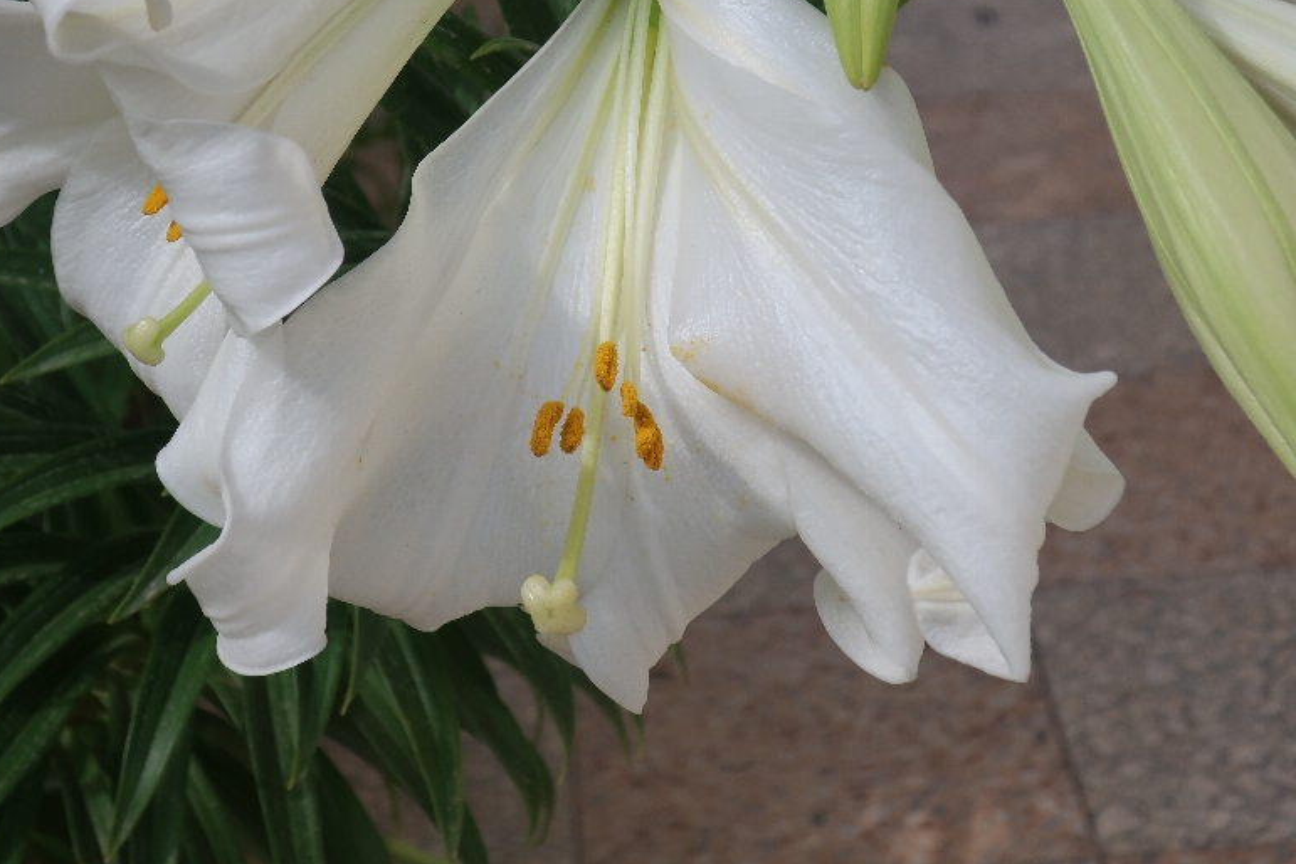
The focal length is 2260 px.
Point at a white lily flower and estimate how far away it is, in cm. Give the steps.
Position in the image: (649, 362)
Edges: (158, 463), (999, 295)
Apparent size = √((999 - 158)² + (463 - 295)²) = 858 px
True size ≈ 12.3 cm
Depth = focal length · true size / apparent size = 2260 · 12.3 / 858 = 32.4 cm
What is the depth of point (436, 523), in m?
0.337
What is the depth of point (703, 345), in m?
0.322
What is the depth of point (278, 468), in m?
0.308
